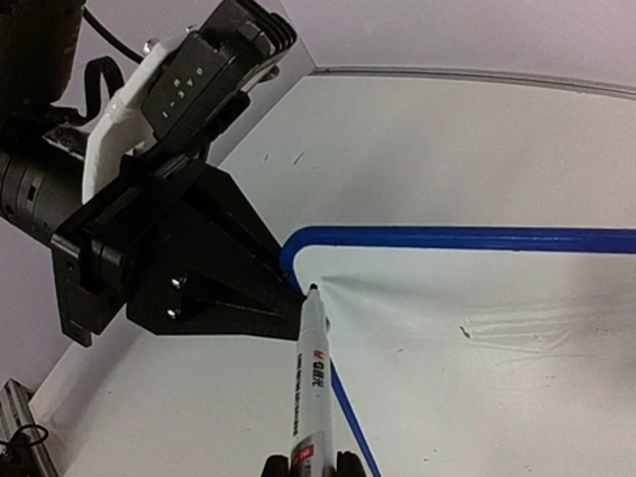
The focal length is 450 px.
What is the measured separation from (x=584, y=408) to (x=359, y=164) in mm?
430

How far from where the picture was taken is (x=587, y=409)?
0.488ft

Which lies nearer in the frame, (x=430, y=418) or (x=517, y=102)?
(x=430, y=418)

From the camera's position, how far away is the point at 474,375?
167 millimetres

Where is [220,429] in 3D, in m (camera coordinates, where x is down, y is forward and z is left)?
(0.177, 0.387, 0.091)

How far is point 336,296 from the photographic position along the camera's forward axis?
0.579 ft

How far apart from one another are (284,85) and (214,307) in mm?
654

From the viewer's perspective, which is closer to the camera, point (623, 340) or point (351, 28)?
point (623, 340)

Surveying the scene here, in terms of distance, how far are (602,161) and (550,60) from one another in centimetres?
18.9

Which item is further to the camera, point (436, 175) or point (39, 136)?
point (436, 175)

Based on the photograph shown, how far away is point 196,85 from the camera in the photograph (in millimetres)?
134

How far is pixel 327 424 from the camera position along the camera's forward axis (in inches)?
4.02

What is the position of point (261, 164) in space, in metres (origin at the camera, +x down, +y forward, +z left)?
(-0.109, 0.650, 0.082)

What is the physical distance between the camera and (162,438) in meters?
0.408

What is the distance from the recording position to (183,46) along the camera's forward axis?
130mm

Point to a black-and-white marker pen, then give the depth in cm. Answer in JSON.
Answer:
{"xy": [310, 380], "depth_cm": 11.7}

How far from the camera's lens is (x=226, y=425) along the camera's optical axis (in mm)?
387

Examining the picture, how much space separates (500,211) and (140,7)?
22.17 inches
